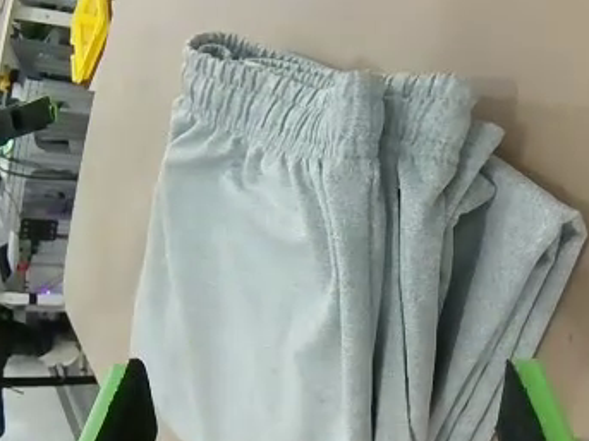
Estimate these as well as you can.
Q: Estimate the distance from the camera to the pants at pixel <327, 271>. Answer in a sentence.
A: It's about 28.7 centimeters away.
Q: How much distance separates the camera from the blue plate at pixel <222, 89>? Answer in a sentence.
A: I can't spot any blue plate.
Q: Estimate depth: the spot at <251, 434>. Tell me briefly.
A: Looks like 35.0 centimeters.
